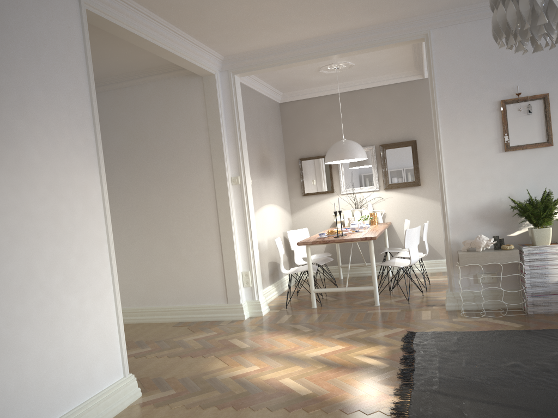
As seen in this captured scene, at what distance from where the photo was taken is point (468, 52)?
4.46 m

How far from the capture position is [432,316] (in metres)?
4.47

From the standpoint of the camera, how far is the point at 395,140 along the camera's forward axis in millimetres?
6767

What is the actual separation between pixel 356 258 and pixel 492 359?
3.81 metres

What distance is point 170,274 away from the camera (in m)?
5.40

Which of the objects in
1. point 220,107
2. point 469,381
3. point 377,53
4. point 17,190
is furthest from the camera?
point 377,53

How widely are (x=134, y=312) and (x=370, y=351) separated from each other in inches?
118

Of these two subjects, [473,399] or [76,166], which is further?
[76,166]

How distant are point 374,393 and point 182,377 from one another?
4.73 ft

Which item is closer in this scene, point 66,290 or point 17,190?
point 17,190

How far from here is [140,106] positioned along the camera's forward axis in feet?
17.6

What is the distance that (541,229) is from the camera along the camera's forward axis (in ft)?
13.6

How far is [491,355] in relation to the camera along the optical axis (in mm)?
3332

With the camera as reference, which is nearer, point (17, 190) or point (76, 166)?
point (17, 190)

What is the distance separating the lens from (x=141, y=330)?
204 inches

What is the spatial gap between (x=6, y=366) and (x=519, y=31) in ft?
9.01

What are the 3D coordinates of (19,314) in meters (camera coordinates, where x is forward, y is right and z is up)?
(2.45, -1.32, -0.50)

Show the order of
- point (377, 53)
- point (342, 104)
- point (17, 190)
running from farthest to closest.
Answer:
point (342, 104), point (377, 53), point (17, 190)

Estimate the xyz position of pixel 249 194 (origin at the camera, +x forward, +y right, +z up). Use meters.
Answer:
(5.27, -0.32, 0.25)

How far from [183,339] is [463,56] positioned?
3732 mm

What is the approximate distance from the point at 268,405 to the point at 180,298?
269 centimetres

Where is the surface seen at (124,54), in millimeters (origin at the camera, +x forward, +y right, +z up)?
(4659, -1490, 1569)

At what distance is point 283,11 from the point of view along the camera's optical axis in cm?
403
